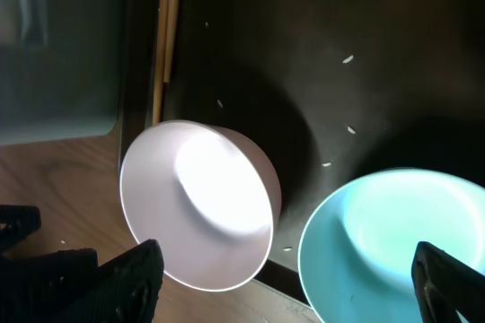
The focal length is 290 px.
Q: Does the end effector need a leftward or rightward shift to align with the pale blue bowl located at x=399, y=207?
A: Right
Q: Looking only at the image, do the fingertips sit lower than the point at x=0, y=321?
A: No
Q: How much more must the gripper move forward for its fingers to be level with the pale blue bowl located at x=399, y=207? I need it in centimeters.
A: About 8.7 centimeters
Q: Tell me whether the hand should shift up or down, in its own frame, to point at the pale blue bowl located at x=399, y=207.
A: Down
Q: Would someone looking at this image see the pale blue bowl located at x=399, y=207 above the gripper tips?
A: Yes
